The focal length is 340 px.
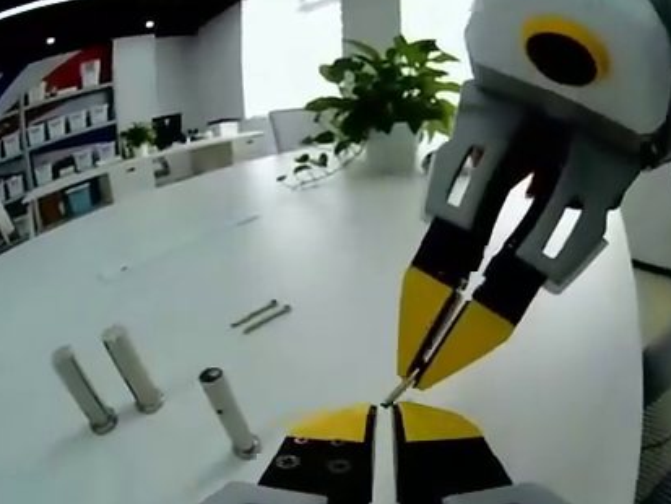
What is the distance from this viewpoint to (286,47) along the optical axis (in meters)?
3.353

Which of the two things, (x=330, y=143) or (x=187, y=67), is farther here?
(x=187, y=67)

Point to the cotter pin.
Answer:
(403,382)

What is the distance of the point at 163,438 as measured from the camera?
18.4 cm

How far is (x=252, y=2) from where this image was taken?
3499mm

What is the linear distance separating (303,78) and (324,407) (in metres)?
3.696

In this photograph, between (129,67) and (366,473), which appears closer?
(366,473)

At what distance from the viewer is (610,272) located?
312 mm

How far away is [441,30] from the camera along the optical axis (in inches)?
84.53

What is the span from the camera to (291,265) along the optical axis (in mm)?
406

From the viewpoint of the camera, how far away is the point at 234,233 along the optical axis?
1.732ft

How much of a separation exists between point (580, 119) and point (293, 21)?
400.0 cm

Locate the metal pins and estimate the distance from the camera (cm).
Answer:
(135, 366), 19.6 cm

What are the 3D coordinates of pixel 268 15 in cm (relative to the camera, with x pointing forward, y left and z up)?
(337.9, 88.4, 281.9)

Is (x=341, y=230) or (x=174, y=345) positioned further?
(x=341, y=230)

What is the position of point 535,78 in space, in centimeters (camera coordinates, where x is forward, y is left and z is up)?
(8.6, -6.2, 5.6)

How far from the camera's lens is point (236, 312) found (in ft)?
1.051

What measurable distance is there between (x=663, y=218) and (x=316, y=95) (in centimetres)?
324.2

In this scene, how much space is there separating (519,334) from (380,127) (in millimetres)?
621
